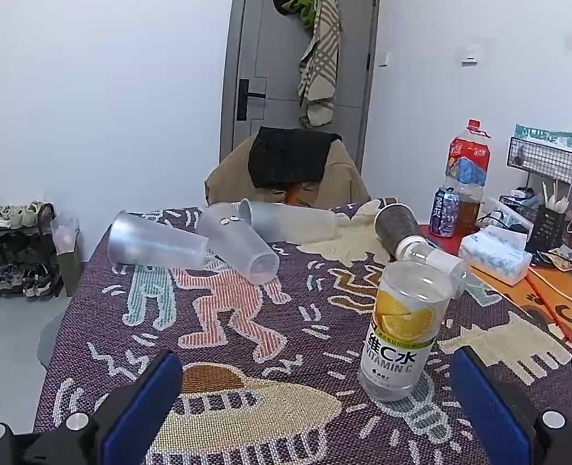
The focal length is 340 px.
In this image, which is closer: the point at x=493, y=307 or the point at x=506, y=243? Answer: The point at x=493, y=307.
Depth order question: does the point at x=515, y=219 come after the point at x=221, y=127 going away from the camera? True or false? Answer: False.
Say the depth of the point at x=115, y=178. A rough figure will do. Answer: ~172 cm.
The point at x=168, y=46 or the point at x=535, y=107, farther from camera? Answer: The point at x=168, y=46.
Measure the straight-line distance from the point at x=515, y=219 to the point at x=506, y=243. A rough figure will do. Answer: ~33 cm.
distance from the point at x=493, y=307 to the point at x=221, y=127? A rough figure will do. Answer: ~168 cm.
